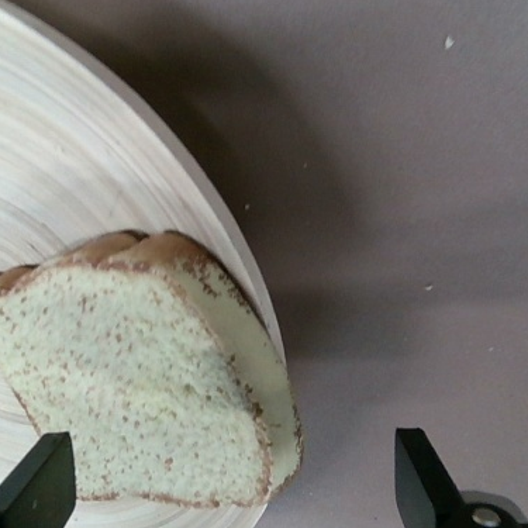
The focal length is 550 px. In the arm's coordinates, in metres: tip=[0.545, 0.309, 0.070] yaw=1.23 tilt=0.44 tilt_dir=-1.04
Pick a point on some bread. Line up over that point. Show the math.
Bread: at (128, 344)
Going straight down, the gripper lands at: (247, 413)
Gap right in the picture: about -0.041 m
Gap up in the picture: about 0.019 m
Picture right, in the arm's axes = (cos(yaw), sin(yaw)) = (cos(1.23), sin(1.23)) = (0.334, 0.942)
Picture up, in the arm's axes = (-sin(yaw), cos(yaw)) = (-0.942, 0.334)
Move = gap right * picture right + gap up * picture up = -0.041 * (0.334, 0.942) + 0.019 * (-0.942, 0.334) = (-0.032, -0.032) m
New position = tip + move = (0.545, 0.309) + (-0.032, -0.032) = (0.513, 0.277) m
Distance to move = sqrt((-0.032)^2 + (-0.032)^2) = 0.045 m
Lined up before the move (within 0.02 m)? 0.045 >= 0.02, so no
